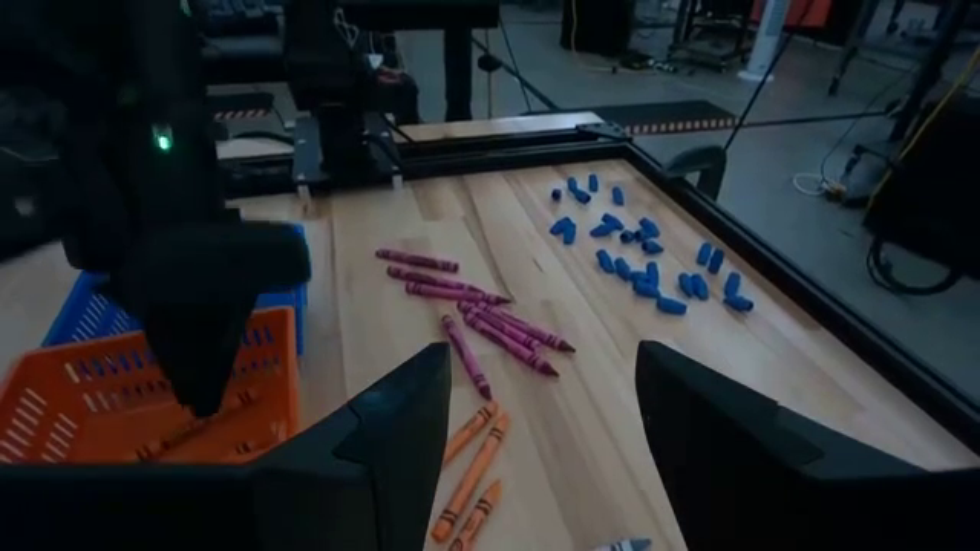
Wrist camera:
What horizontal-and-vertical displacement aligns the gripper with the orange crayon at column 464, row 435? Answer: left by 3.1 cm and down by 15.2 cm
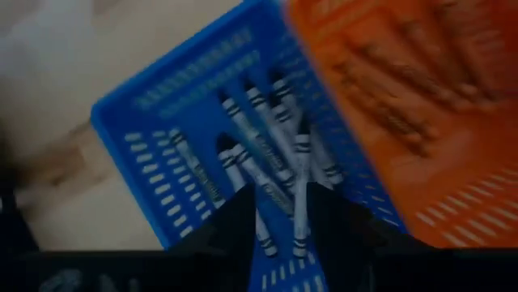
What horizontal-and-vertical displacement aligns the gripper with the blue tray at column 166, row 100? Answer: left by 6.8 cm and up by 2.9 cm
